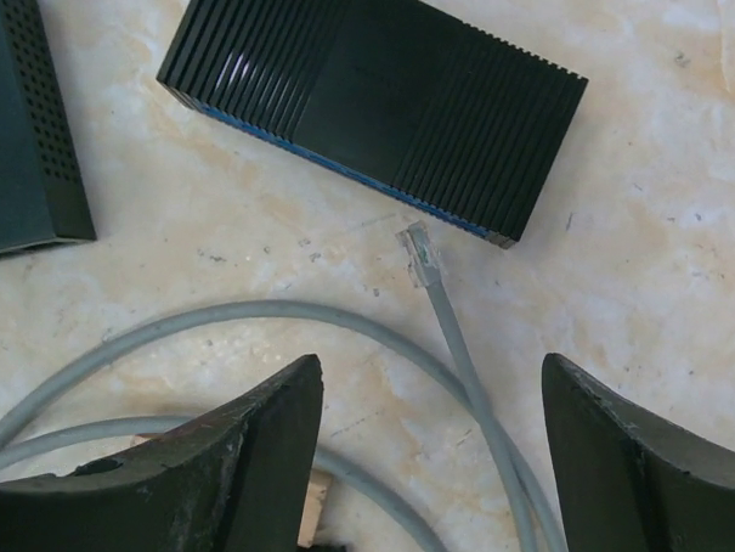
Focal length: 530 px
**To hold on to the bright blue strip at (208, 110) for as long as possible while panning, which way should the camera go, left or right?**
left

**Would the centre of the photo get closer to the bright blue strip at (208, 110) if the bright blue strip at (208, 110) were nudged slightly leftward?**
no

